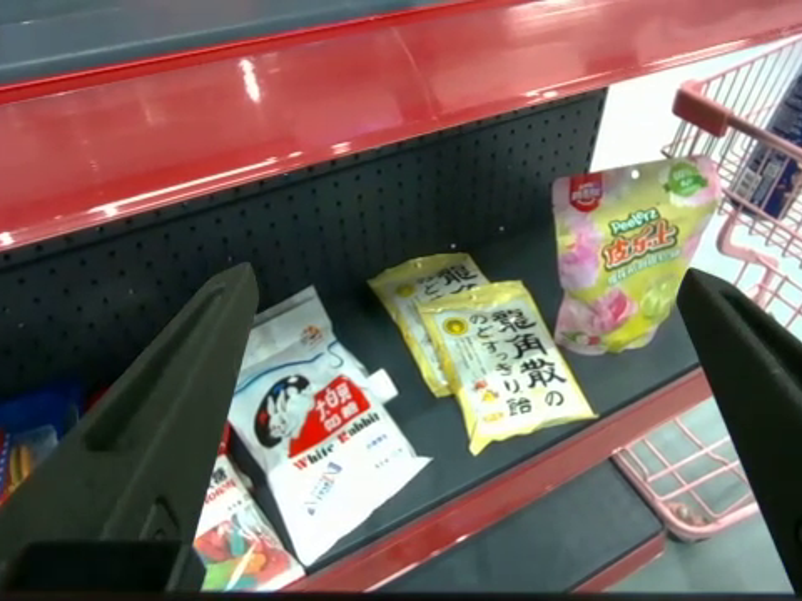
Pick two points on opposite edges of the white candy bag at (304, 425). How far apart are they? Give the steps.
True size: about 12.1 cm
Edge pixels: (256, 459), (368, 383)
Size in pixels = sqrt((368 - 256)^2 + (459 - 383)^2) = 135 px
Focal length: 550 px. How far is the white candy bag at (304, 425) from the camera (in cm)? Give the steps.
Distance from the camera = focal length * true size / size in pixels = 550 * 12.1 / 135 = 49.3 cm
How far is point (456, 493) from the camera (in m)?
0.501
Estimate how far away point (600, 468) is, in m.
0.943
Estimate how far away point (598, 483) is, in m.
0.931
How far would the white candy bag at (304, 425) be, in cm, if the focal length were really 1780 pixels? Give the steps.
Distance from the camera = focal length * true size / size in pixels = 1780 * 12.1 / 135 = 159.5 cm
